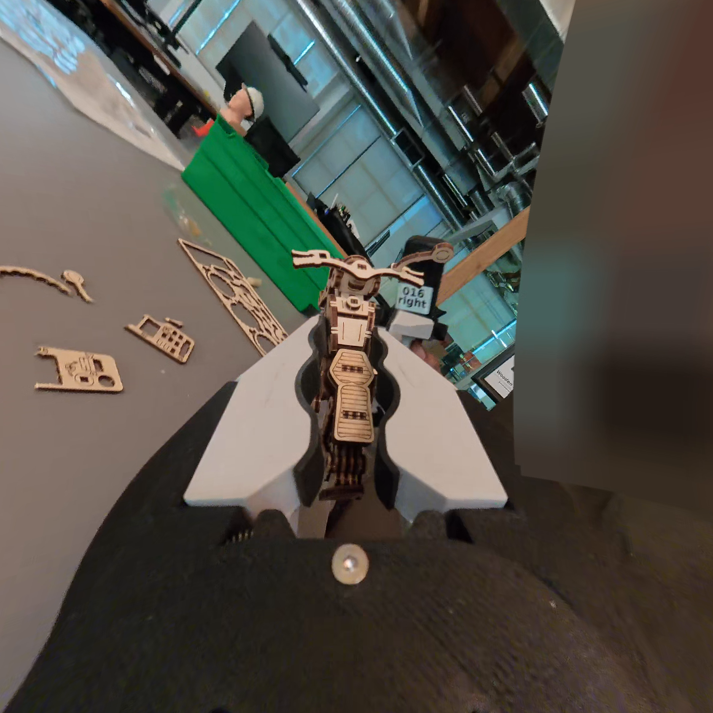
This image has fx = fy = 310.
Which of these two is further from the camera: the point at (184, 106), the point at (165, 456)? Tell me briefly. The point at (184, 106) is farther.
What is the range offset of the point at (309, 196) behind the point at (92, 428)? (Unit: m) Tell me briefly. Close to 1.701 m.
Tell me how far into the scene the point at (150, 66) sits, measured from the camera. (Unit: m) Tell me briefly. Estimated at 1.890 m.
